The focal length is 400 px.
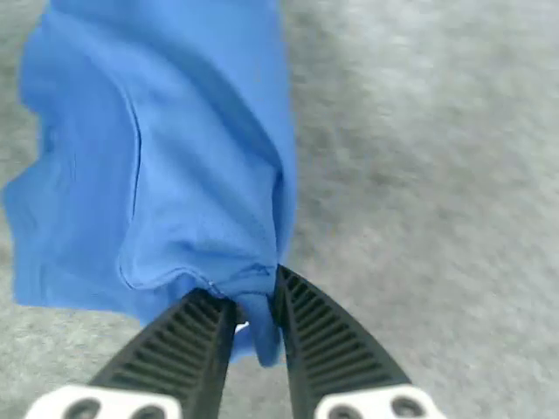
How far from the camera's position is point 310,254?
0.929 ft

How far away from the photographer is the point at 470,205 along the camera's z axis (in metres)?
0.298

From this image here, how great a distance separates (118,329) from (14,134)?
0.466 feet

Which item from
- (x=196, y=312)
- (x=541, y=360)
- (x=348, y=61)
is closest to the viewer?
(x=196, y=312)

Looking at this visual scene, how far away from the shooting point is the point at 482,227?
0.303m

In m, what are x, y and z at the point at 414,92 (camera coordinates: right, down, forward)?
(0.096, -0.079, 0.276)

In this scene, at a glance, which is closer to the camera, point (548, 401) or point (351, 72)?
point (351, 72)

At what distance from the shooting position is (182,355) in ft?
0.292

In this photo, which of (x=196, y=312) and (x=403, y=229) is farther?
(x=403, y=229)

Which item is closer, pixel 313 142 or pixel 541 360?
pixel 313 142

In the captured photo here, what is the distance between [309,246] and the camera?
0.926 feet

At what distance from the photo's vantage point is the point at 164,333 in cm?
9.5

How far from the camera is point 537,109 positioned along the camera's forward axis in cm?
29.2

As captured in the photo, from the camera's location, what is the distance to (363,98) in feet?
0.890

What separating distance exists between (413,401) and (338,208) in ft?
0.694

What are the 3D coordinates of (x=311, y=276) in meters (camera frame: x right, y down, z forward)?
(0.026, 0.051, 0.286)

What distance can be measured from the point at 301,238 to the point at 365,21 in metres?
0.152

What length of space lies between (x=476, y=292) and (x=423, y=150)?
0.403 ft

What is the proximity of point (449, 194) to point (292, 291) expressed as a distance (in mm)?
220

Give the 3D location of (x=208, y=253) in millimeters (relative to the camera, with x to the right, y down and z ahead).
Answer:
(-21, 15, 124)

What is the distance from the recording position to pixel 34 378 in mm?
272

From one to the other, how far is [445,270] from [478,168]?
8.0 centimetres

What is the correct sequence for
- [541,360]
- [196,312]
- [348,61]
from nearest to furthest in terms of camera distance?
[196,312], [348,61], [541,360]
